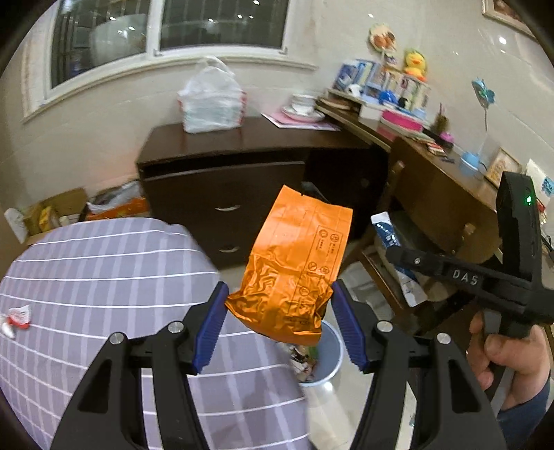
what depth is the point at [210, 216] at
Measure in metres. 0.759 metres
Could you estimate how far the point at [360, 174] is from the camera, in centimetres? 91.1 centimetres
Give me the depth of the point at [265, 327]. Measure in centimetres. 10.6 centimetres
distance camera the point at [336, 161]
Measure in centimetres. 104.1 centimetres
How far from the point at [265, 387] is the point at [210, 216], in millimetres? 682 millimetres
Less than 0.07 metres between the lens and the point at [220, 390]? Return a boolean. false
